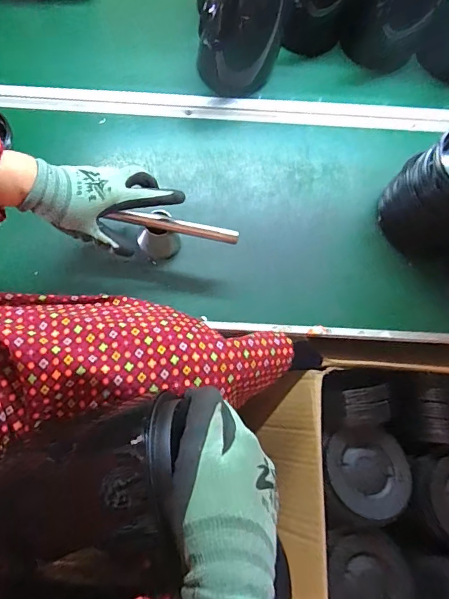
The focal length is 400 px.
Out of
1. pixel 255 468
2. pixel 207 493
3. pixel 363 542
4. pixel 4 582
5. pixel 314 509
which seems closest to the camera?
pixel 207 493

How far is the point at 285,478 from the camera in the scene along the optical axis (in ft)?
1.915

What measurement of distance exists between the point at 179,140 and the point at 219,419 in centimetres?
44.7

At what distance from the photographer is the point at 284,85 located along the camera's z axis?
2.183ft

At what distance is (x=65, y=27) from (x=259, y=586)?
798mm

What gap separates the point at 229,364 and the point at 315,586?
0.269 metres

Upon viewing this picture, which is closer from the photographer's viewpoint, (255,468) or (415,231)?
(255,468)

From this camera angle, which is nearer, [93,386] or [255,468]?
[255,468]

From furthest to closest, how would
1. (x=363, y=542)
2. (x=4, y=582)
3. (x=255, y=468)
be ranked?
1. (x=363, y=542)
2. (x=4, y=582)
3. (x=255, y=468)

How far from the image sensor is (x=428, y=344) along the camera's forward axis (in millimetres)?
609

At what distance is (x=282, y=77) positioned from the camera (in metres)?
0.668

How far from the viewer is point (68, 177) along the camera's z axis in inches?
15.58

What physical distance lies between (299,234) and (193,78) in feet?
1.109

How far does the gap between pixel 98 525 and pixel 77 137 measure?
508 millimetres

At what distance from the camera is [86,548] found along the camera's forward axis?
1.032 feet

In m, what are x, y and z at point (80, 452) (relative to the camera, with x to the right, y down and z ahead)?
(-0.118, 0.116, 0.327)

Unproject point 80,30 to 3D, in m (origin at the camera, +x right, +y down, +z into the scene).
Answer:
(-0.259, -0.484, 0.621)

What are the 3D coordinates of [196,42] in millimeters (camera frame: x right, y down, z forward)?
(-53, -460, 650)

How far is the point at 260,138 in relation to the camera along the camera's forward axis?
0.617 metres

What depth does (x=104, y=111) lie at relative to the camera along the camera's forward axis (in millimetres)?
584

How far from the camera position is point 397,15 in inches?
25.07

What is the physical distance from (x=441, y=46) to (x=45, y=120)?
0.661m

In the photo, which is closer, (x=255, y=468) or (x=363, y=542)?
(x=255, y=468)
